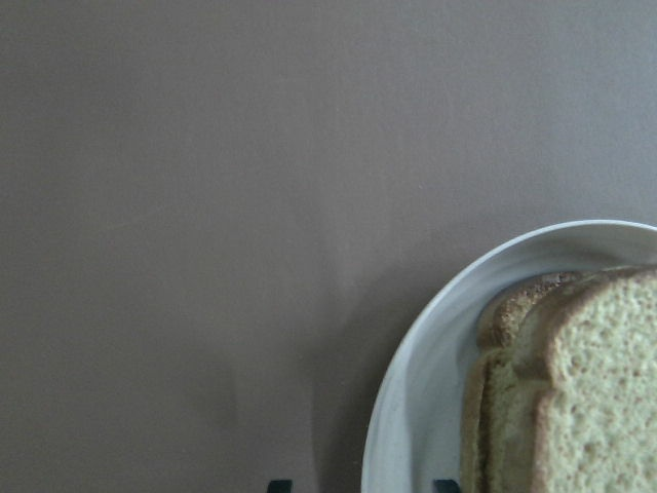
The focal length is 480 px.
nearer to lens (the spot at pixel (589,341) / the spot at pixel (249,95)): the spot at pixel (589,341)
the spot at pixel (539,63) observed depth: 226 millimeters
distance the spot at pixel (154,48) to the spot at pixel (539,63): 175 millimeters
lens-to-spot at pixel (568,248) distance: 199 millimeters
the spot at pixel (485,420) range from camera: 184 millimeters
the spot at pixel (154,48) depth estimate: 198 millimeters
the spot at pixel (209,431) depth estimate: 187 millimeters
